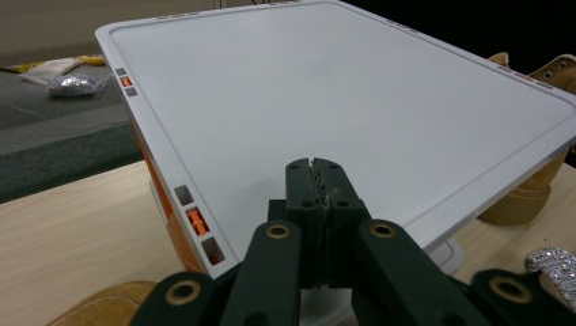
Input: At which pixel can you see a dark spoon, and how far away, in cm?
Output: I can't see the dark spoon here.
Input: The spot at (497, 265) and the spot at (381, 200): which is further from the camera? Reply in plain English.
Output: Looking at the spot at (497, 265) and the spot at (381, 200), the one further back is the spot at (497, 265).
